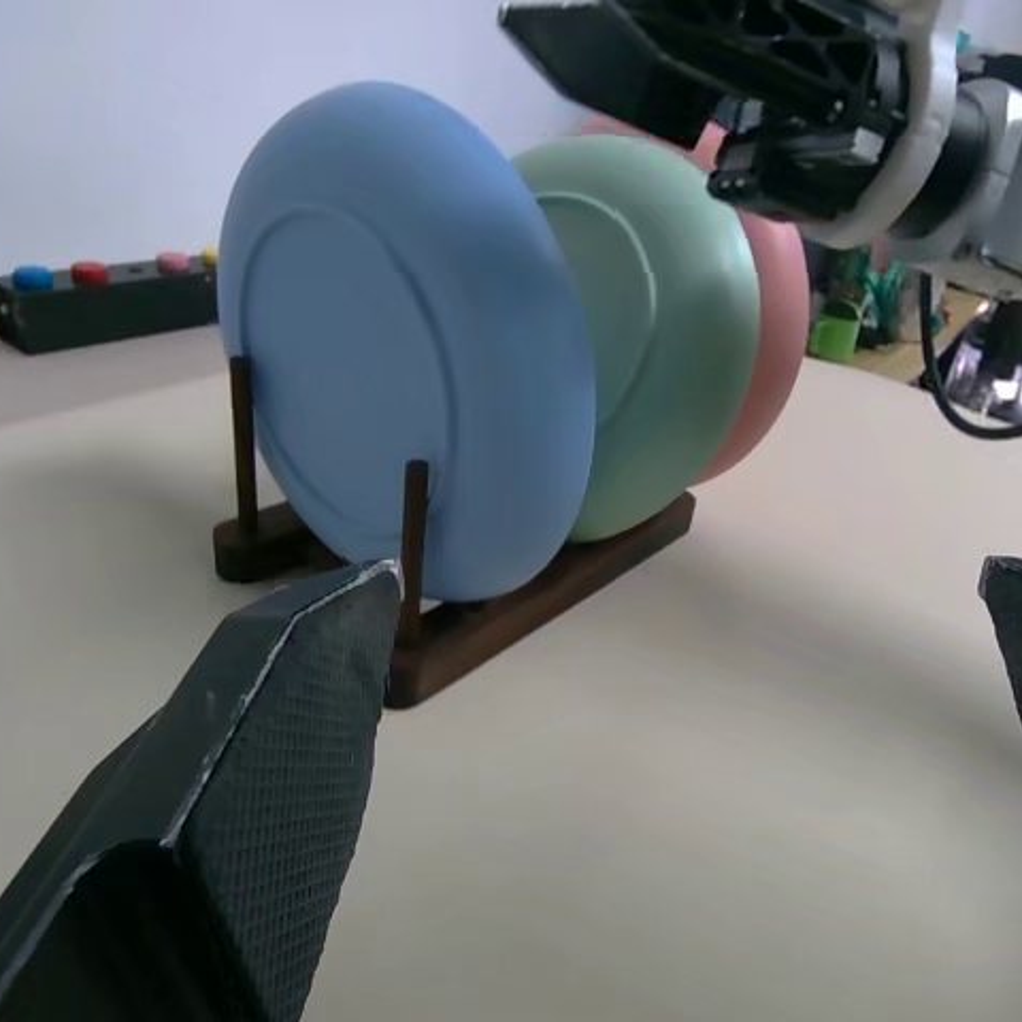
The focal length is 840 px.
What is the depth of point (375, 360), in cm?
26.4
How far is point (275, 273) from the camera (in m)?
0.28
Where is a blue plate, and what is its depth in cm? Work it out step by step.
Pixel: (399, 303)
Edge pixels: (325, 95), (495, 595)
Size in pixels = √((495 − 325)² + (595 − 95)²) = 528 px
Actual size ≈ 16.6 cm
Distance from the camera = focal length × actual size / size in pixels = 840 × 16.6 / 528 = 26.4 cm
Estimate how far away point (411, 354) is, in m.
0.25
